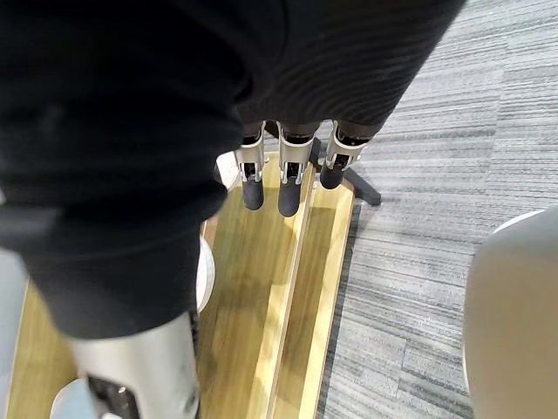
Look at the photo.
the spot at (257, 200) camera depth - 0.16 m.
farther from viewpoint the spot at (440, 78) vs the spot at (219, 307) - The spot at (440, 78).
larger camera distance the spot at (358, 82) or the spot at (60, 371) - The spot at (60, 371).
